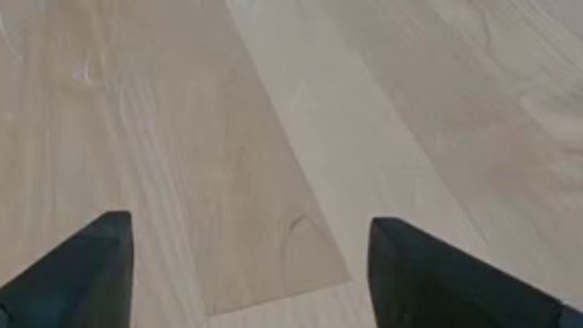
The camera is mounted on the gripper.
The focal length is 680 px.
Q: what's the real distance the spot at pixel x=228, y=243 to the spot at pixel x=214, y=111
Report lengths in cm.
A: 7.2 cm
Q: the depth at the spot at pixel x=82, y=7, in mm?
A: 349 mm
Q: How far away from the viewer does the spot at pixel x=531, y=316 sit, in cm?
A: 7.8 cm
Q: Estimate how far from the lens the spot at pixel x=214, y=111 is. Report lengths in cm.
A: 28.5 cm
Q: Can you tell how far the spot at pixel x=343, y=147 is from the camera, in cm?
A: 26.8 cm
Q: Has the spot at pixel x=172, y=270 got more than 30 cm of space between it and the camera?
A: No
